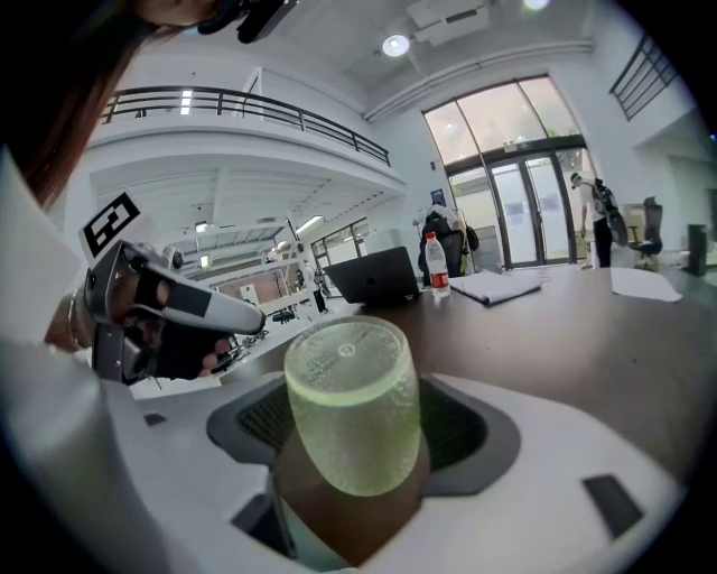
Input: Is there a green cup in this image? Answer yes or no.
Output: Yes
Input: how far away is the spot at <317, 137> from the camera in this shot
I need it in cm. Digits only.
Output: 178.5
